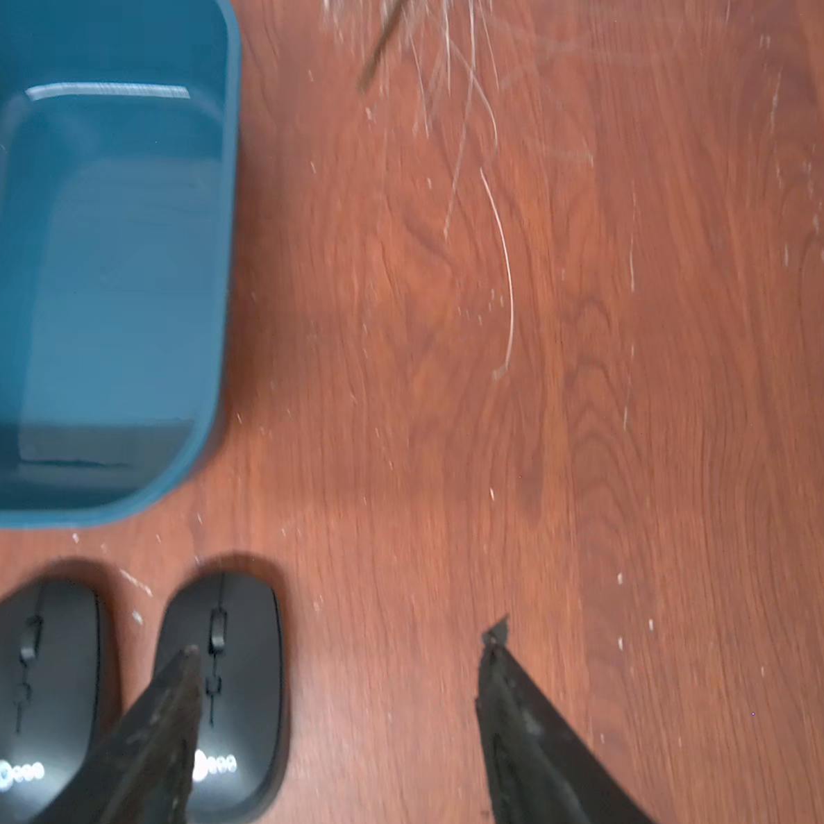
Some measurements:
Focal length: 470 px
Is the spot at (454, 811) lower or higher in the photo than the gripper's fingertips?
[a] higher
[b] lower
[b]
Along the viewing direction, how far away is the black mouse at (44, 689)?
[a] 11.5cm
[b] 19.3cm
[b]
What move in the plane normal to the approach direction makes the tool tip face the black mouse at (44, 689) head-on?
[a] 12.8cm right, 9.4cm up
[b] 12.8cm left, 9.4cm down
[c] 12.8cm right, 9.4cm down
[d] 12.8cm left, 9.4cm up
[b]
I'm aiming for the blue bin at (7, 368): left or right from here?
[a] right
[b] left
[b]
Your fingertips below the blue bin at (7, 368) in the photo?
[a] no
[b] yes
[b]
